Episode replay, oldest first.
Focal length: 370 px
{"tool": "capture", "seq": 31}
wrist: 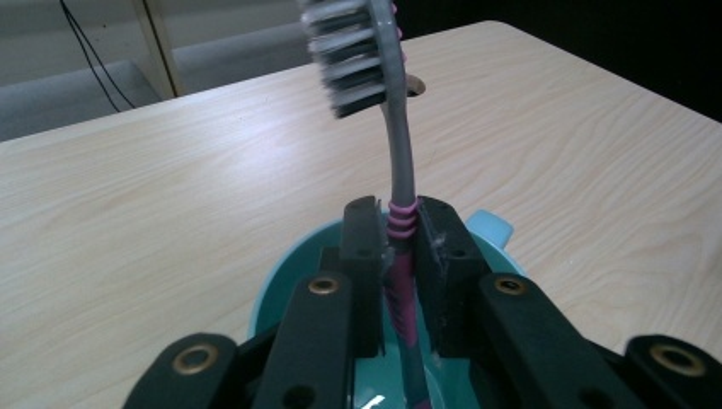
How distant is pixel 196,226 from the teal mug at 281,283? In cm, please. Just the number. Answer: 17.5
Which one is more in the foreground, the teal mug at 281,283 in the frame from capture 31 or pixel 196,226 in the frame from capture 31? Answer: teal mug at 281,283 in the frame from capture 31
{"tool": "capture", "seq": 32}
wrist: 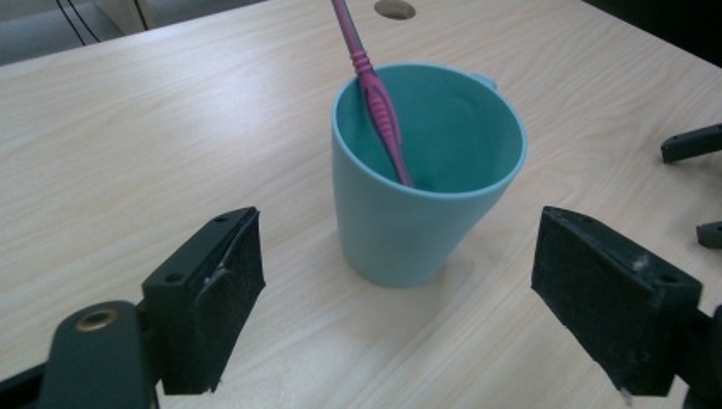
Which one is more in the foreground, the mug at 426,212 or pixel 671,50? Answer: mug at 426,212
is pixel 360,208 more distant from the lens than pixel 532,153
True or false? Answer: False.
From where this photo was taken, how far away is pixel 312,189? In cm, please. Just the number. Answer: 26.1
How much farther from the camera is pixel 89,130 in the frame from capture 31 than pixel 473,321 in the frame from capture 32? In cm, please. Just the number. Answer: 8.9
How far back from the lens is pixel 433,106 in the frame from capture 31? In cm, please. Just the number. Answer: 36.7
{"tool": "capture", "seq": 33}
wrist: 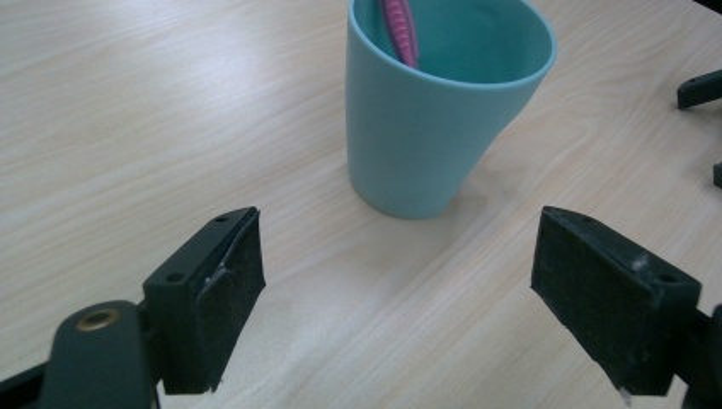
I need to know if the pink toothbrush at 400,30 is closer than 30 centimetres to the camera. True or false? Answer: True.
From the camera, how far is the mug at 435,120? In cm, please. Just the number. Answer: 14.1
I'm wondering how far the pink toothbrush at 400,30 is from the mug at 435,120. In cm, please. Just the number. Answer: 5.7
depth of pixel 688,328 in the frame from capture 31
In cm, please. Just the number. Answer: 22.1
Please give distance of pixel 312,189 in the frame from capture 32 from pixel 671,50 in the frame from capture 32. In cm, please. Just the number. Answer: 47.7
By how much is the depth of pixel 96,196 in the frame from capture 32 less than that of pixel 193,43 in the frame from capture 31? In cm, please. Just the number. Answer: 106.7
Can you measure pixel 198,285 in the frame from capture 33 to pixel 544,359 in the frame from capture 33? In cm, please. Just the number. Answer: 17.5
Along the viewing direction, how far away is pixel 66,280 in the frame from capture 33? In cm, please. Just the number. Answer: 17.3
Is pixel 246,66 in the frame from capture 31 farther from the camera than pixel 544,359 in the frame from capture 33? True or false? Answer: True.
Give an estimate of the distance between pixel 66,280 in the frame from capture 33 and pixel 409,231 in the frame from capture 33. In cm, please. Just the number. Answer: 17.2
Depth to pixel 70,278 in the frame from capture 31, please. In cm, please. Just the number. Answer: 21.4
